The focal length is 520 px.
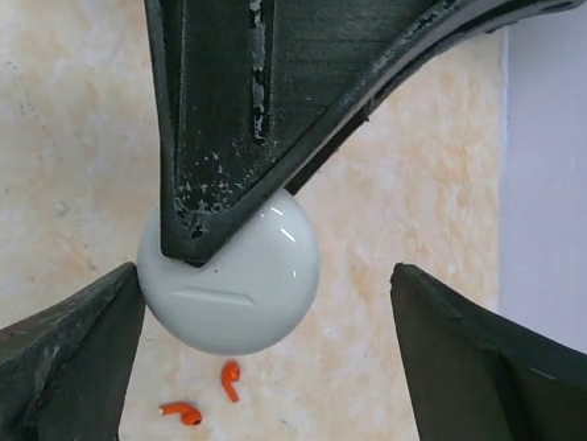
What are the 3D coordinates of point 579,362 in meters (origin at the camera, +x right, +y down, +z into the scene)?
(0.044, 0.022, 0.081)

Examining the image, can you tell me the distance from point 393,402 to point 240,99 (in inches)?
19.14

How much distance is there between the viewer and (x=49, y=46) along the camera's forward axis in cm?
33.2

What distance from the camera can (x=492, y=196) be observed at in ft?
2.17

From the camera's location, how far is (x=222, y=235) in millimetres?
119

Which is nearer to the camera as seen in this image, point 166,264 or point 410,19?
point 410,19

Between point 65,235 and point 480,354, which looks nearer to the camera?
point 480,354

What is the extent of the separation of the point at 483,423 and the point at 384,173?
17.99 inches

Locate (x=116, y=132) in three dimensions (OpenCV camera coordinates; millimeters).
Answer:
(-124, -62, 359)

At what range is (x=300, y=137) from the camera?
110 millimetres

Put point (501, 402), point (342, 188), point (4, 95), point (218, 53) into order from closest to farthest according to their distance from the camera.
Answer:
point (501, 402)
point (218, 53)
point (4, 95)
point (342, 188)

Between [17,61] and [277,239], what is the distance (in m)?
0.28

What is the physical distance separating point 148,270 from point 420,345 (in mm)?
69

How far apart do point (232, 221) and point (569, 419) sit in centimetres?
7.6

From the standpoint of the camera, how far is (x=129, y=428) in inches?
14.27

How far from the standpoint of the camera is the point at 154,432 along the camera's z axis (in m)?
0.37

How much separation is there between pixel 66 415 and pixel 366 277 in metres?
0.44

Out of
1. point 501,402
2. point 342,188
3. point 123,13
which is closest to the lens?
point 501,402

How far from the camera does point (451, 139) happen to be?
0.61 m

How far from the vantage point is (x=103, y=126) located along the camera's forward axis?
1.160 feet

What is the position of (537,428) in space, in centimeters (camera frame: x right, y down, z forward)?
(3.3, 2.8, 7.1)

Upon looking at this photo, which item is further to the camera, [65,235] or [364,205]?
[364,205]

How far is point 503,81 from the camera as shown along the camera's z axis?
685 mm
